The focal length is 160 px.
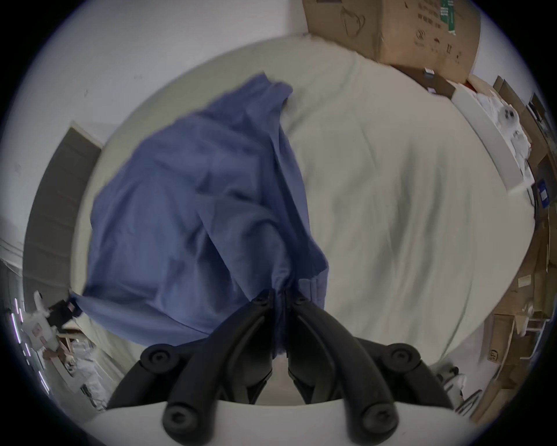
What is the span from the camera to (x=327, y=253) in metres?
0.147

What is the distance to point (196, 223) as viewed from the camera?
17.7 centimetres

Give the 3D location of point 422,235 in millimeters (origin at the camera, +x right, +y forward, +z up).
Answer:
(150, 128, -12)

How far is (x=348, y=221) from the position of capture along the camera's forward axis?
152 millimetres

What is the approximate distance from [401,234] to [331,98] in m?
0.233

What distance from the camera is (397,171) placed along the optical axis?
0.155m

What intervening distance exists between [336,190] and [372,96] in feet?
0.709

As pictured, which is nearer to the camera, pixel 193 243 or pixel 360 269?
pixel 360 269

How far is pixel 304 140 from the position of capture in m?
0.194

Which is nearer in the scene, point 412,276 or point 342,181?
point 412,276

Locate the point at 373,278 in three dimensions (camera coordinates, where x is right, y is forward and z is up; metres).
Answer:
(0.087, 0.130, -0.051)

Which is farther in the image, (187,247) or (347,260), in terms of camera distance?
(187,247)

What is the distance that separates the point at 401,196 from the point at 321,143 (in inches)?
4.55

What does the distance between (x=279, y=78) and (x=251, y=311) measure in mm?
403

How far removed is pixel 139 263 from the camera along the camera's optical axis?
187 mm

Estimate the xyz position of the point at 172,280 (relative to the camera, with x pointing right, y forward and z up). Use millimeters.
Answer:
(-134, 172, -72)

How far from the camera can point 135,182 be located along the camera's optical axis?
22.2 centimetres

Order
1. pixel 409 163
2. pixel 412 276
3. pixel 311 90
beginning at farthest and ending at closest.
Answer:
pixel 311 90 > pixel 409 163 > pixel 412 276

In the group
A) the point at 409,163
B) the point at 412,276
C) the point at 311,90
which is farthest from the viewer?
the point at 311,90

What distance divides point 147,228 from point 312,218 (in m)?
0.236

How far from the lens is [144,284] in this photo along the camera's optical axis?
17.7 centimetres

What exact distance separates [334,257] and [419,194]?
0.414ft

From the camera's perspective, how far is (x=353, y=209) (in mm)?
154
